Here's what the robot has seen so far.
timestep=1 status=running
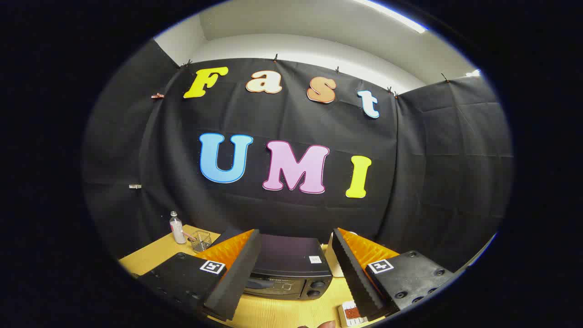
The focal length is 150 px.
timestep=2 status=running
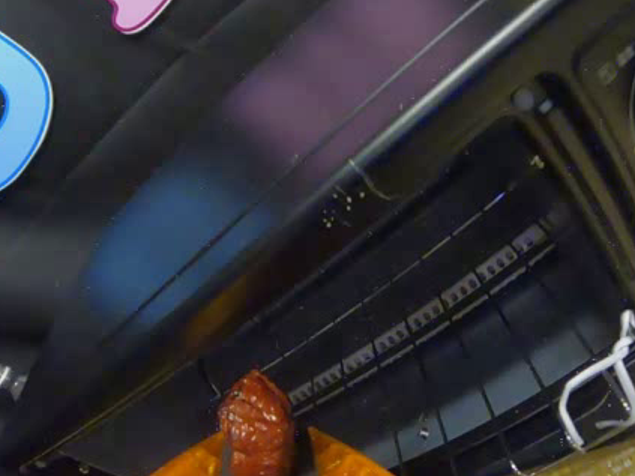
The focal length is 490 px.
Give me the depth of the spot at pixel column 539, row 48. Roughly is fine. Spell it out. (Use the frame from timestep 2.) nine centimetres
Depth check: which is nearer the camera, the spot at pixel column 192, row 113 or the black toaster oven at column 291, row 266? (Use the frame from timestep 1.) the black toaster oven at column 291, row 266
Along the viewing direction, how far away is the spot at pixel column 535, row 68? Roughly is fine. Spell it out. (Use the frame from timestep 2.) ten centimetres
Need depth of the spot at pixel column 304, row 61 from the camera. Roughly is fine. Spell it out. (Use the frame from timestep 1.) eighty-seven centimetres
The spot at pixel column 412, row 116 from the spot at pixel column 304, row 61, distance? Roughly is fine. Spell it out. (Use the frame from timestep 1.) one hundred two centimetres
